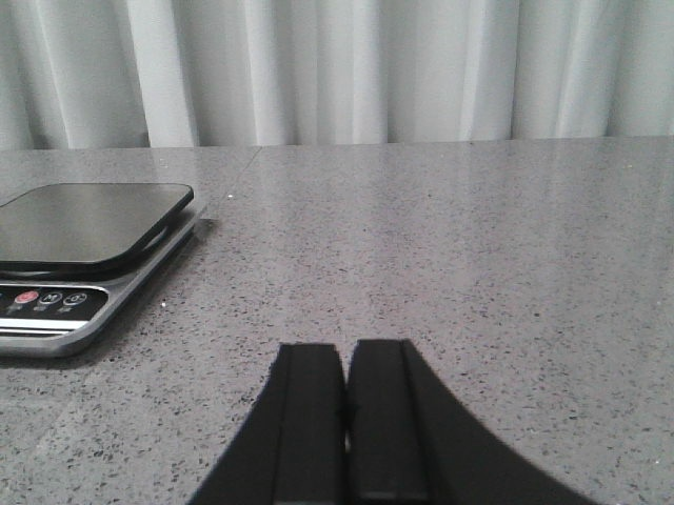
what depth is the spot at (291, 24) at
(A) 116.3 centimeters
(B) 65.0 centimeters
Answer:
(B)
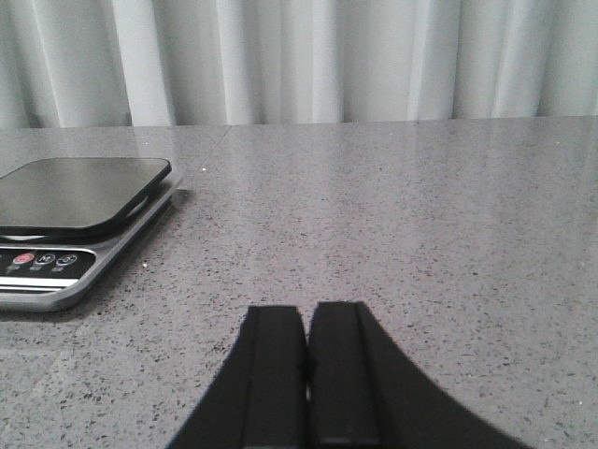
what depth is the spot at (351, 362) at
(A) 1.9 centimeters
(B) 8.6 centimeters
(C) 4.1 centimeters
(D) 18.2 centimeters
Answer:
(B)
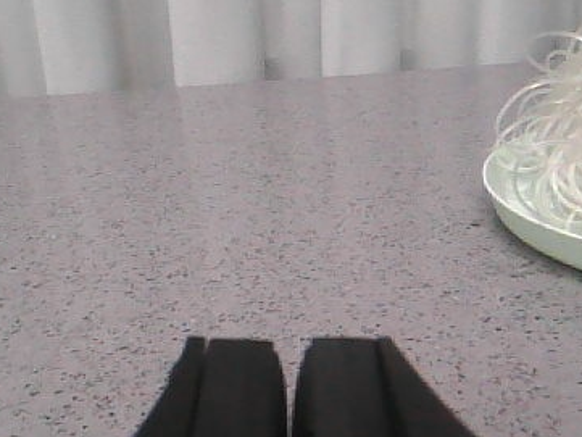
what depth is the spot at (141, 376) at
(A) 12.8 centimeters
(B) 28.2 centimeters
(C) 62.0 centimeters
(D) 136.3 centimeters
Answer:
(B)
